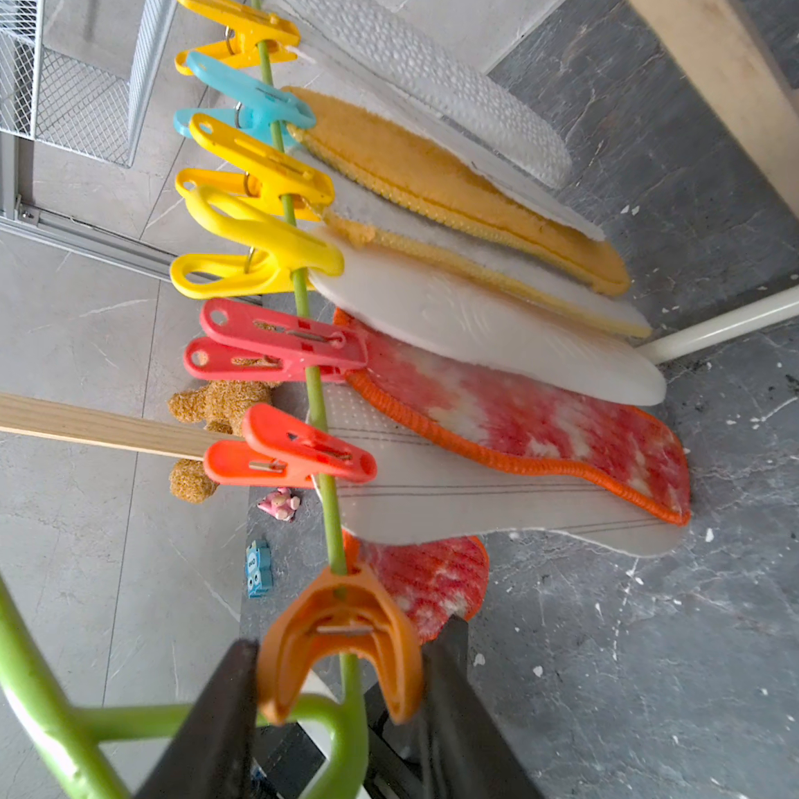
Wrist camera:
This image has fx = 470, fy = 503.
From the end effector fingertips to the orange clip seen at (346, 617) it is 0.8 cm.
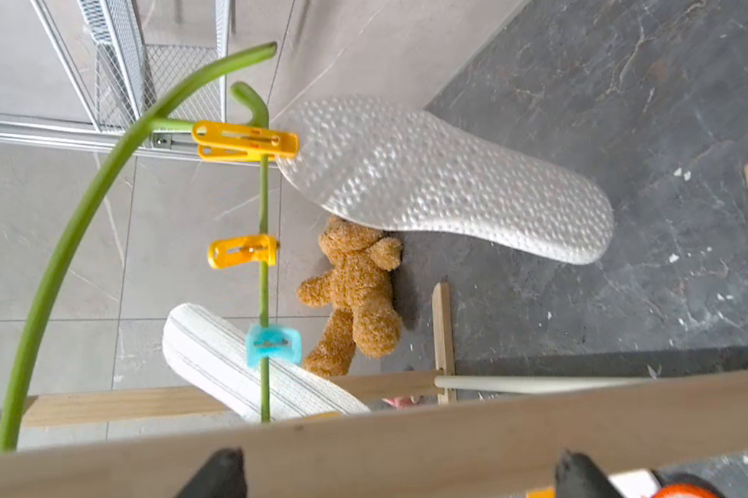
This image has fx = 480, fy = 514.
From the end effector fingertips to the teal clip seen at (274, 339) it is 15.5 cm.
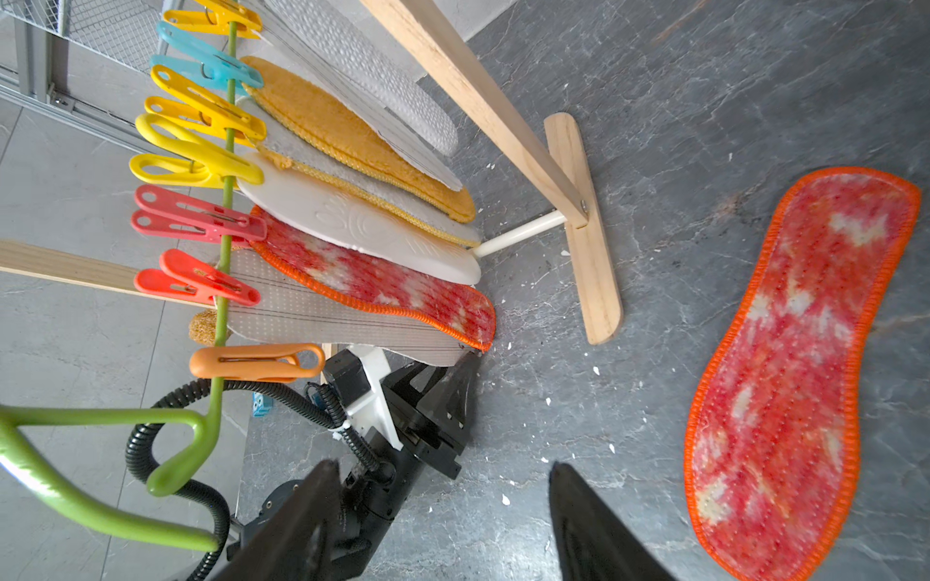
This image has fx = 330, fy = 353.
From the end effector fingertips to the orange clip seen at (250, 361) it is 11.8 cm.
